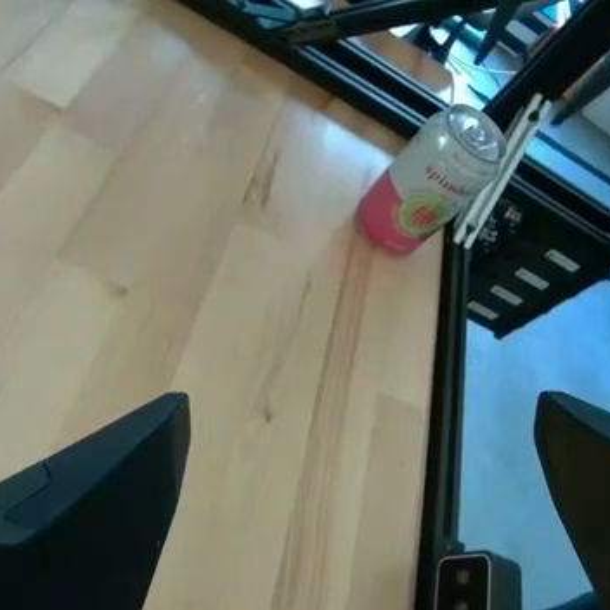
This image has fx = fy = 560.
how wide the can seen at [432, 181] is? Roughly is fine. About 6 centimeters, judging by the image.
